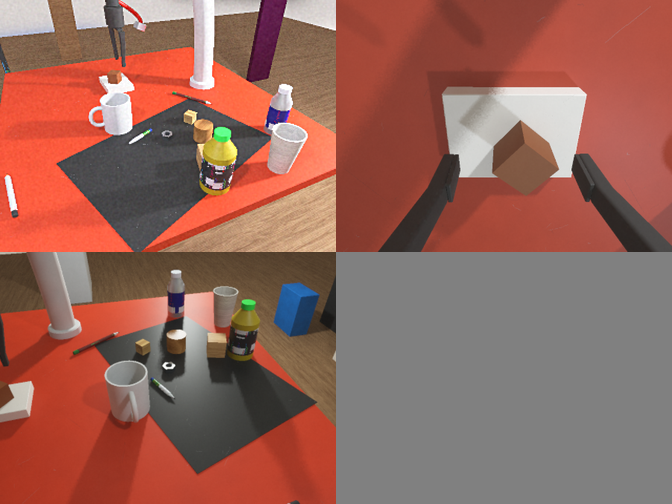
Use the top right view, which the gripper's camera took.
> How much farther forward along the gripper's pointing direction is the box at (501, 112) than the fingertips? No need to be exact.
approximately 6 cm
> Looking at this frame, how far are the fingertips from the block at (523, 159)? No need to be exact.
approximately 3 cm
